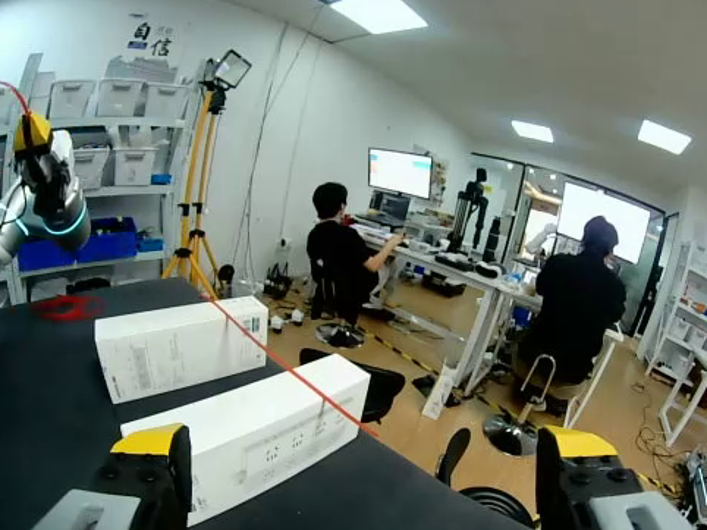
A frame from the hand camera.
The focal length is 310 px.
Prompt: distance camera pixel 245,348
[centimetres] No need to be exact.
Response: Close to 47 centimetres.

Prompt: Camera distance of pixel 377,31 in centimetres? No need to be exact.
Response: That's 225 centimetres.

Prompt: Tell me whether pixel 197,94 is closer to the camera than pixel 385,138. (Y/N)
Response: Y

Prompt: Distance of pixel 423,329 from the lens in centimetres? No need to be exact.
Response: 268 centimetres, roughly.

